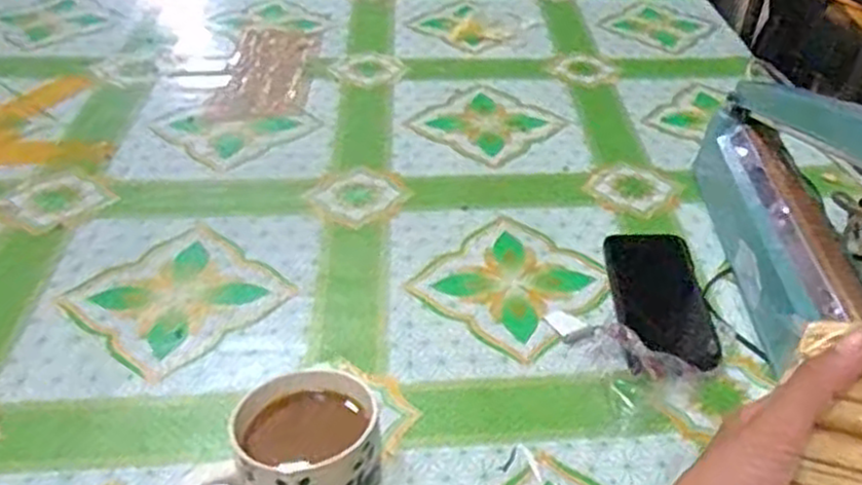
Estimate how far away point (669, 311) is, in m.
0.709
